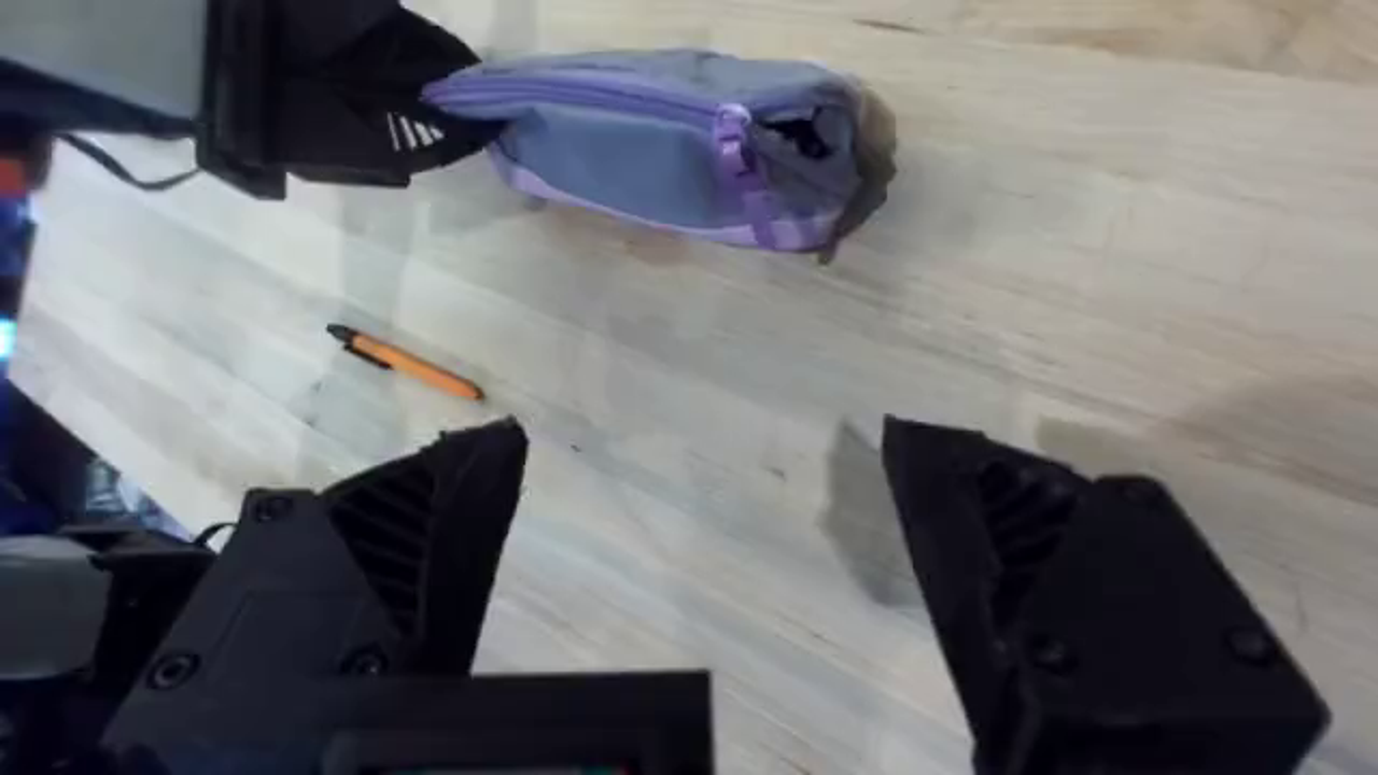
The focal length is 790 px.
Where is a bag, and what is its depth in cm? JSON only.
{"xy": [647, 132], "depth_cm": 31.1}
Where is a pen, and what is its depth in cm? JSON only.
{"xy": [403, 364], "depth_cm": 49.5}
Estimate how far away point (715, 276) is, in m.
0.40
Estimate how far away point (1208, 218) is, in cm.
29.2
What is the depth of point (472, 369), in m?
0.48
